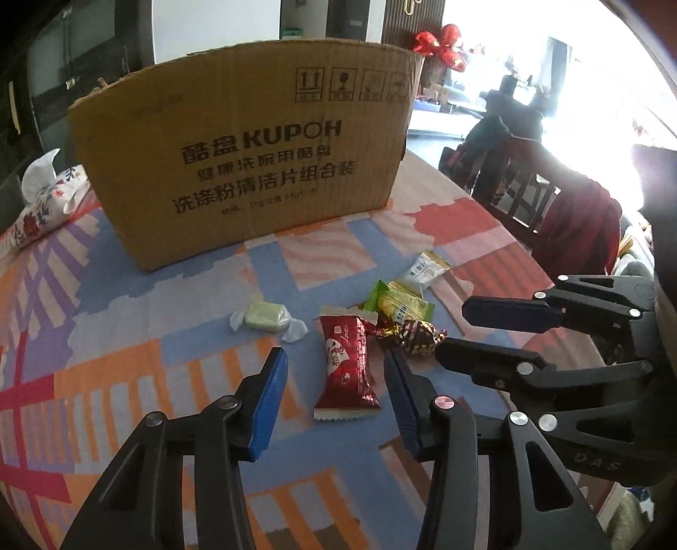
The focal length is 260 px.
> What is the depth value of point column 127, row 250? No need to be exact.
about 15 cm
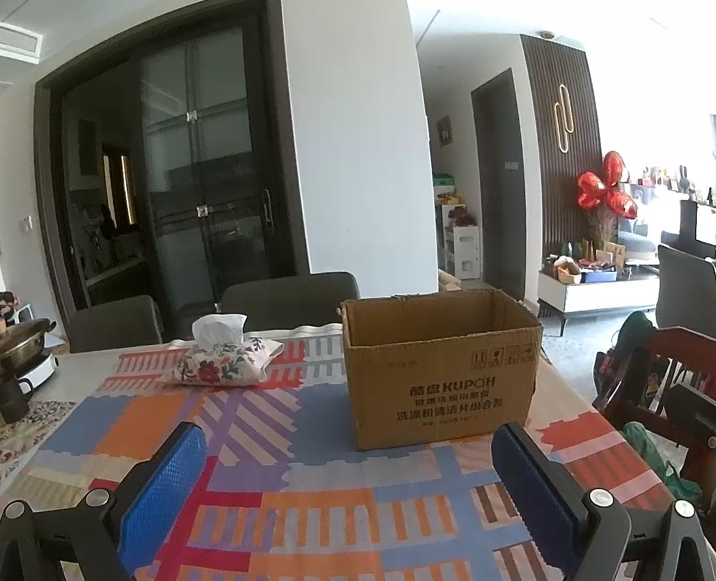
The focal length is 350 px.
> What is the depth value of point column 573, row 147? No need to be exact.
about 213 cm
